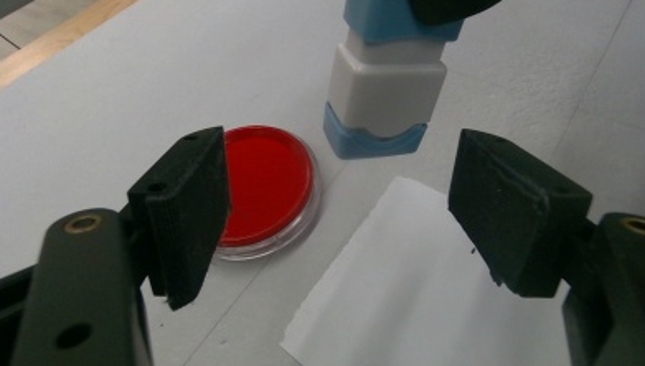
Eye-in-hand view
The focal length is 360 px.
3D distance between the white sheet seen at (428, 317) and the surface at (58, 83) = 13.0 in
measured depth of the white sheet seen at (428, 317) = 6.0 in
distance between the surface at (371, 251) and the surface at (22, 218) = 8.3 in
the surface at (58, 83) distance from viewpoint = 11.5 in
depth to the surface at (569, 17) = 10.1 in
